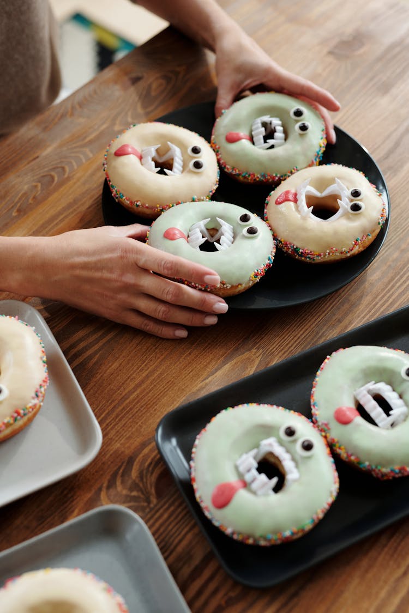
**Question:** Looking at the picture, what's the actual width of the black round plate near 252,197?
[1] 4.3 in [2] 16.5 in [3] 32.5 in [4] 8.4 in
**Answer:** [4]

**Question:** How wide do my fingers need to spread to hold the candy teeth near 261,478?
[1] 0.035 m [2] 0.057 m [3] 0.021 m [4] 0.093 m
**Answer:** [1]

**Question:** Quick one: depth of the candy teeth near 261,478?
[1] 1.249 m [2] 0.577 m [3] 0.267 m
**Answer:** [2]

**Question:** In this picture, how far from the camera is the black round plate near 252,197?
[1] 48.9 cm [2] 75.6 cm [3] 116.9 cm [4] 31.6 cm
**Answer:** [2]

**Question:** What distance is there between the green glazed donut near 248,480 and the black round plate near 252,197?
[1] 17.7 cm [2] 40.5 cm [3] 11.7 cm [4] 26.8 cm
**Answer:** [4]

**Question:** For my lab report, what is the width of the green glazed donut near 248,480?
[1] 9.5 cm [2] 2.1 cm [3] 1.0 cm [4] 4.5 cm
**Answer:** [1]

